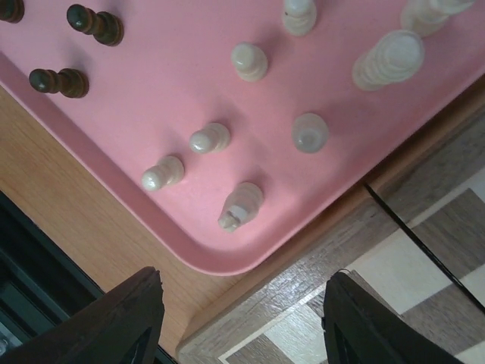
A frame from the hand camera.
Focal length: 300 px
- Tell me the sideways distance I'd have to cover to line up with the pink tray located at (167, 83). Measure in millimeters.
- 42 mm left
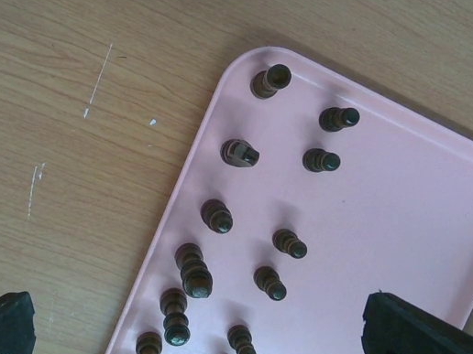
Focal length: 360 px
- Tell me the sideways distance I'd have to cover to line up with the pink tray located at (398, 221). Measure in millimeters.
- 137 mm right
